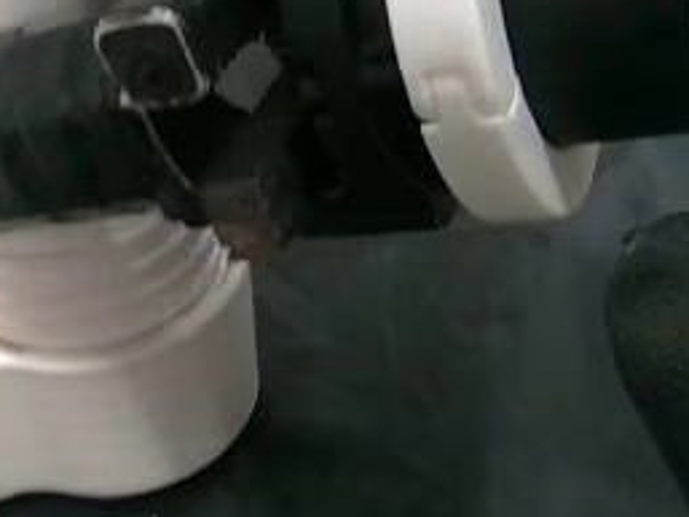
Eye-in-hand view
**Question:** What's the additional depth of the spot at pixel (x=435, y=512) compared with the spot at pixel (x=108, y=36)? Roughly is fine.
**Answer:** 105 mm

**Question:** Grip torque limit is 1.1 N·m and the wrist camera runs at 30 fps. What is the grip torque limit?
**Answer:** The grip torque limit is 1.1 N·m.

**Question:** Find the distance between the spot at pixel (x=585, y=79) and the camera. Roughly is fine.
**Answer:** 108 mm

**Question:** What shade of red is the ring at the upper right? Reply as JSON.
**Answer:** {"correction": "The ring at the upper right is not red", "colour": "white"}

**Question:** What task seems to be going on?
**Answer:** Possibly handling or assembling pipe-like parts

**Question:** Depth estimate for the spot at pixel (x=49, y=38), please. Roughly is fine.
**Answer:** 125 mm

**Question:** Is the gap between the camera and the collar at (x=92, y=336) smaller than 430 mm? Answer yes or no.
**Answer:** Yes

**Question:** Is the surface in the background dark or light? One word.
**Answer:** Dark

